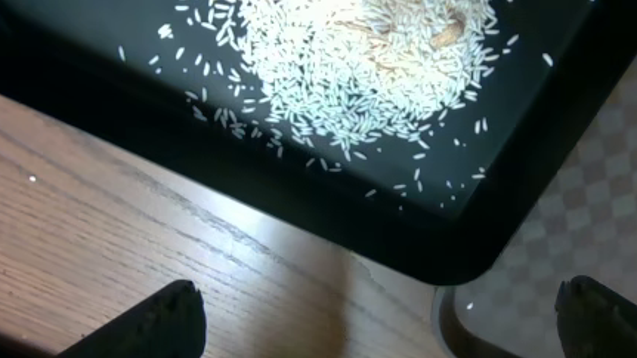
Operator: How far is the black tray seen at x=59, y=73 laterally from where the fingertips are? Tell me briefly.
Robot: 14.8 centimetres to the left, approximately.
Operator: 8.3 centimetres forward along the gripper axis — would that still leave it short of the black tray? Answer yes or no.
Robot: yes
